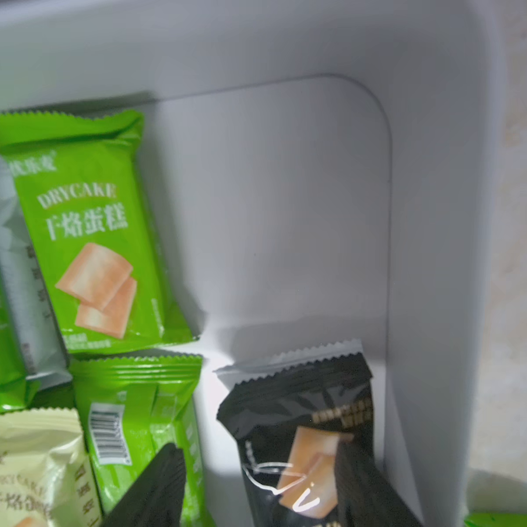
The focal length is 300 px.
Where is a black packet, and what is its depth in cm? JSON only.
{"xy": [291, 414], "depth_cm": 9.1}
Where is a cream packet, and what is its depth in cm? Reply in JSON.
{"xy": [22, 454], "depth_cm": 10.7}
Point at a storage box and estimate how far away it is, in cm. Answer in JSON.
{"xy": [324, 110], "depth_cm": 9.6}
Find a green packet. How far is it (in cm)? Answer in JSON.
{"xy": [69, 156], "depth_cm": 8.7}
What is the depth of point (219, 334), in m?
0.121
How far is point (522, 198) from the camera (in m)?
0.096
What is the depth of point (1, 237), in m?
0.099
